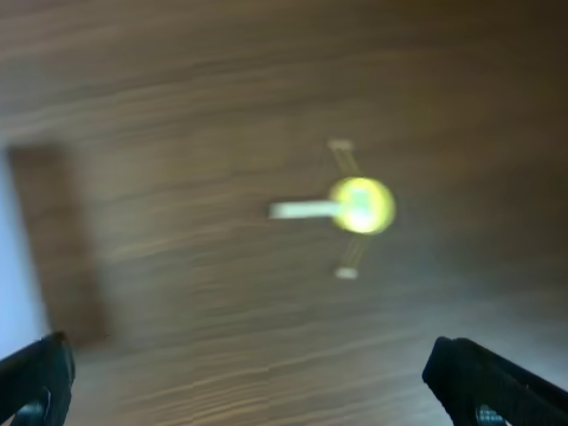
Depth to pixel (375, 168), please. Answer in a sentence. It's about 14.3 inches away.
Guess how far pixel (232, 91) is from the lens. Tell me briefly. Close to 14.1 inches.
Calculate the distance from pixel (84, 204) to pixel (268, 130). Answer in a sentence. The distance is about 7.0 inches.
